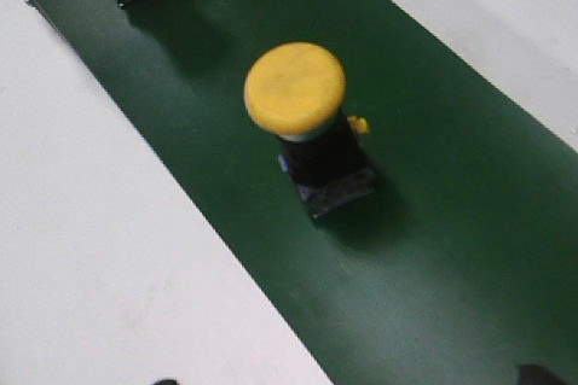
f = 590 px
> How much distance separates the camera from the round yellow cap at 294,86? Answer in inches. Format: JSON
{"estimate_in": 7.2}
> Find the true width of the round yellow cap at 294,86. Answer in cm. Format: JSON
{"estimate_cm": 3.2}
